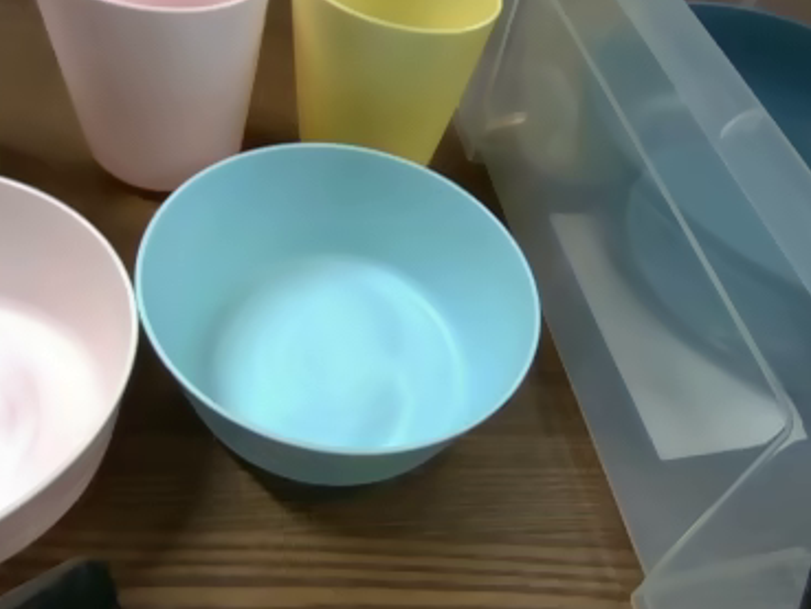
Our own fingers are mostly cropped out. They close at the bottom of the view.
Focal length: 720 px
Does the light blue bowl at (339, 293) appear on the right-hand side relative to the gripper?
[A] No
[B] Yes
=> A
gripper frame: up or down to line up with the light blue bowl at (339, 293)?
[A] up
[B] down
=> B
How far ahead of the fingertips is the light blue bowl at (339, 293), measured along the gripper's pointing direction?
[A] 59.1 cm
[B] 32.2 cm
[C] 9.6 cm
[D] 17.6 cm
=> D
